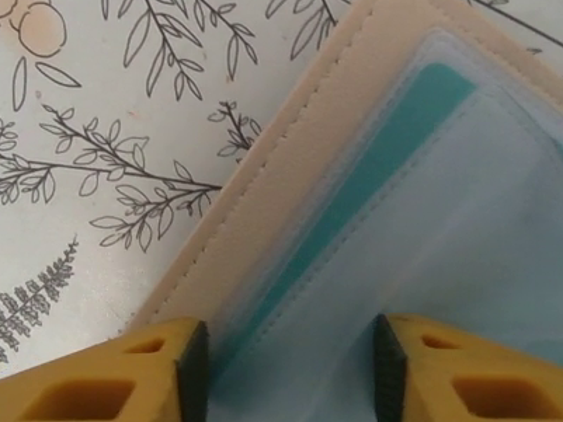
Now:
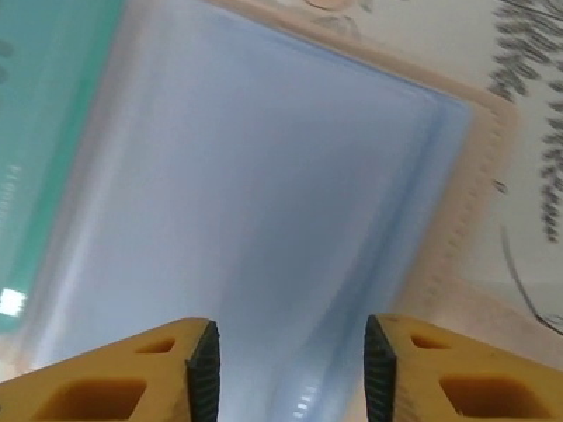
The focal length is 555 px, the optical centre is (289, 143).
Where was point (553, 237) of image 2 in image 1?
out of view
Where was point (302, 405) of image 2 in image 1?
out of view
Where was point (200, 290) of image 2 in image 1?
out of view
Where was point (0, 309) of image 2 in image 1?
out of view
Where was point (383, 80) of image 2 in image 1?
out of view
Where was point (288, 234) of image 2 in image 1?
out of view
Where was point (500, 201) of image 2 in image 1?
out of view
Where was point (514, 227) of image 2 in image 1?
out of view
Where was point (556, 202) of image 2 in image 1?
out of view
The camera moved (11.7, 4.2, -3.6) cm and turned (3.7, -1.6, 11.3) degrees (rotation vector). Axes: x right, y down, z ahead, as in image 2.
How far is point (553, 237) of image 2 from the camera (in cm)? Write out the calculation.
In image 1: out of view, so can't triangulate
Depth by eye: about 12.7 cm
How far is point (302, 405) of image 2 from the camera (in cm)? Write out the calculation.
In image 1: out of view, so can't triangulate
Depth by eye: about 13.3 cm
